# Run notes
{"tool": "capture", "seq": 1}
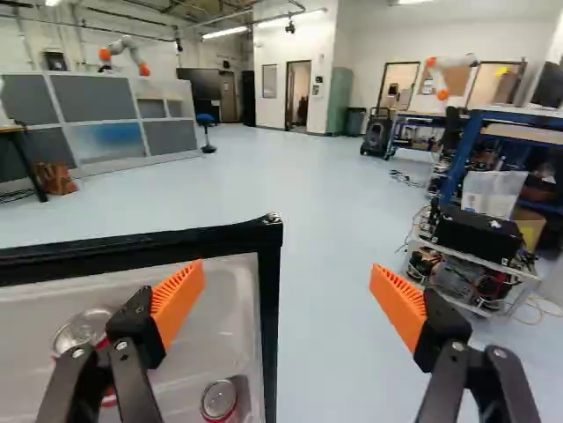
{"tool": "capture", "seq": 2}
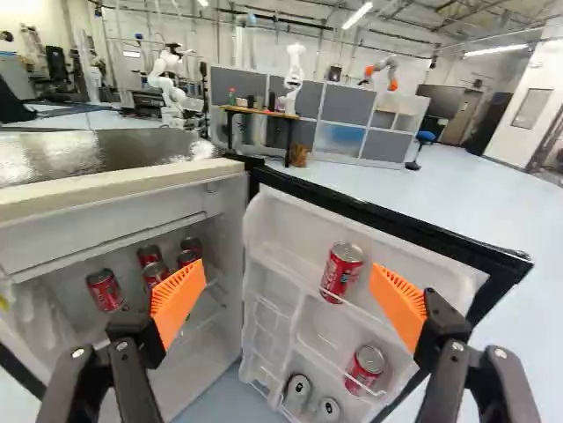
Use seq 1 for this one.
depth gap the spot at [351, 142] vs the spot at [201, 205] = 3.78 m
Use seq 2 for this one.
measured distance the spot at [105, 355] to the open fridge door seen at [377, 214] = 0.32 m
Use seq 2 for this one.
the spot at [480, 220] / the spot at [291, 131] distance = 2.60 m
